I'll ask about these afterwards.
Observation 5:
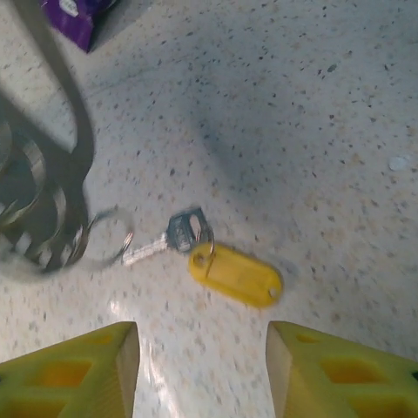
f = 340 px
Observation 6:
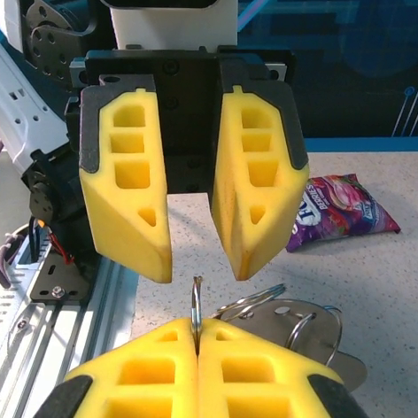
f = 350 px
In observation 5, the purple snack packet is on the left.
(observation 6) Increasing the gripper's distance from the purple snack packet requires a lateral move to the left.
